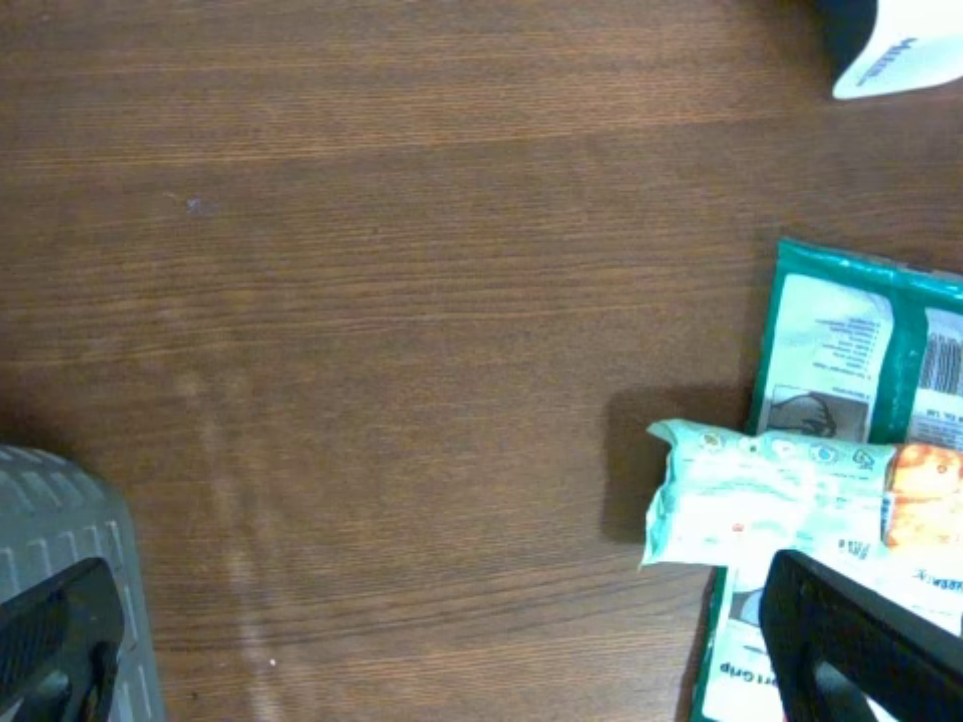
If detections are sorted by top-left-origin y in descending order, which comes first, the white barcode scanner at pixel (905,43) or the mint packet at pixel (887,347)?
the mint packet

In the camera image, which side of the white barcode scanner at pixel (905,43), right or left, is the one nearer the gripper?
left

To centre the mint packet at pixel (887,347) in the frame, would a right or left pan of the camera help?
right

